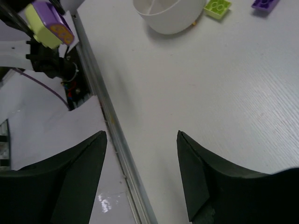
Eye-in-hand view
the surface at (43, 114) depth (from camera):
670 mm.
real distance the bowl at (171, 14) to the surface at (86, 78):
339 mm.
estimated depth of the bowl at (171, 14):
360 mm.
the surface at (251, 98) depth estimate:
330 mm.
